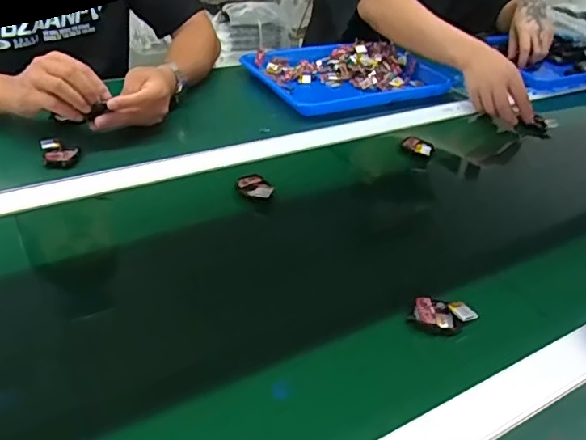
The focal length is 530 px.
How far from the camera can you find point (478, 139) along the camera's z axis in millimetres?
905

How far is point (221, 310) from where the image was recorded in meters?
1.31

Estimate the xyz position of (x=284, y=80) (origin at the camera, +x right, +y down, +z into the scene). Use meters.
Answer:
(-0.014, -0.241, 0.918)

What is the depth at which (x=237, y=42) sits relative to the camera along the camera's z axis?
7.371ft

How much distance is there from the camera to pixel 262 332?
1339 millimetres

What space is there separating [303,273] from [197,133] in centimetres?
66.9

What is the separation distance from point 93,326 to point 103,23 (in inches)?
24.60

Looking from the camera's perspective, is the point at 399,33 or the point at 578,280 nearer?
the point at 578,280

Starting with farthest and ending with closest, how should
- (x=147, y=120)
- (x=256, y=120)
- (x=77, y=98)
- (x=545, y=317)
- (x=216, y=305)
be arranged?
(x=216, y=305), (x=545, y=317), (x=256, y=120), (x=147, y=120), (x=77, y=98)

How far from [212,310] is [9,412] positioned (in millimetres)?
557

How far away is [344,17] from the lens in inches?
42.50

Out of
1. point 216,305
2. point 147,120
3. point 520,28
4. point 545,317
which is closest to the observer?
point 147,120

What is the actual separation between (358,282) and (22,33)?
3.004 ft

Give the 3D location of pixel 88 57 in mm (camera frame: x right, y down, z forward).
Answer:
(-364, -290, 944)

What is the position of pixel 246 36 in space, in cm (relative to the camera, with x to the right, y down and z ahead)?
(-19.5, -77.2, 224.1)

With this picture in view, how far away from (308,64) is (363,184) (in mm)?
456

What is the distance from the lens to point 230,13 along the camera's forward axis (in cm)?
221.5

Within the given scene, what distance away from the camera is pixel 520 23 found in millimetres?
1061

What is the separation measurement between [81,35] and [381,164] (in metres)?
0.73

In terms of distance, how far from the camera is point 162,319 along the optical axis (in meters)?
1.24

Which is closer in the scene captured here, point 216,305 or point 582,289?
point 582,289

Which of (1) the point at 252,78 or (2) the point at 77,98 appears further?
(1) the point at 252,78

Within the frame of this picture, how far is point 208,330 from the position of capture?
1.29 m
